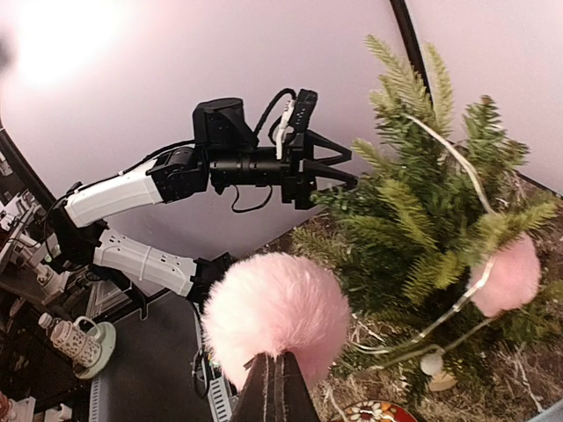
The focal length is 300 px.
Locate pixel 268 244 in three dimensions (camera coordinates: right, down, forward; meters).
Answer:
(-0.012, 0.086, 0.782)

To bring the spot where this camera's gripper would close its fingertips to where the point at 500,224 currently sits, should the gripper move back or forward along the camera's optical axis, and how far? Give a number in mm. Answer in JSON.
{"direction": "forward", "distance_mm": 28}

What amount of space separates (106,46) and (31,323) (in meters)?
2.55

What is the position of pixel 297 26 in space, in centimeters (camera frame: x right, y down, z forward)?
(5.6, -42.6, 60.4)

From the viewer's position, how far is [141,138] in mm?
616

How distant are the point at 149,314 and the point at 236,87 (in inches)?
24.87

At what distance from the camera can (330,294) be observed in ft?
0.35

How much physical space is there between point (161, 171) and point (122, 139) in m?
0.30

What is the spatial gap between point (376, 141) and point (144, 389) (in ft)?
2.88

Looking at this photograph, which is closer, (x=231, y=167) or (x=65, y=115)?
(x=231, y=167)

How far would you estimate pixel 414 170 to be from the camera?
186 mm

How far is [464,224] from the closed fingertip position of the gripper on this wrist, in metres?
0.13

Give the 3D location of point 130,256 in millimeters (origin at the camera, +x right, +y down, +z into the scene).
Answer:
(-251, 78, 485)

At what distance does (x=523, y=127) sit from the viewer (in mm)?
497

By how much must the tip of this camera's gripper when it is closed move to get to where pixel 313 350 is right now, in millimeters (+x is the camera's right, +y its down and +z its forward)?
(14, -4, 3)

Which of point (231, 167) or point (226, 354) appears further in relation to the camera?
point (231, 167)

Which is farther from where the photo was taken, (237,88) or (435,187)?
(237,88)

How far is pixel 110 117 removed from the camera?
1.877 feet

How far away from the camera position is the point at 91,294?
3.149 ft

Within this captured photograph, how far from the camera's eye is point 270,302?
0.10 meters

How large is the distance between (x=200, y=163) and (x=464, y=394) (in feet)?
1.67

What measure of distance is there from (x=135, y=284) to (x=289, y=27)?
2.539 ft

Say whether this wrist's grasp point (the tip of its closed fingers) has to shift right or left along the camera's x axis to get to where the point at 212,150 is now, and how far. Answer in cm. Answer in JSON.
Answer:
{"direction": "left", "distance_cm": 8.5}

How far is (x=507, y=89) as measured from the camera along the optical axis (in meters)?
0.49

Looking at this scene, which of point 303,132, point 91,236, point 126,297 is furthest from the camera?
point 126,297

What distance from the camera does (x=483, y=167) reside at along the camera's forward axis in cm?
14.4

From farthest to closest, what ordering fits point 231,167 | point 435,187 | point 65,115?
point 65,115, point 231,167, point 435,187
